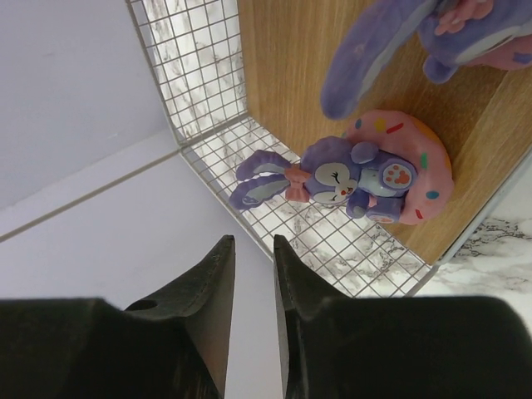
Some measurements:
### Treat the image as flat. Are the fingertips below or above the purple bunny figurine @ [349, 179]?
below

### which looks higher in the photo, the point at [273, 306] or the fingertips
the fingertips

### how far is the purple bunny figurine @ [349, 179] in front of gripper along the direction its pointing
about 26 mm

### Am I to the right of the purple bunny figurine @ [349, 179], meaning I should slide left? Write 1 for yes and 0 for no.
0

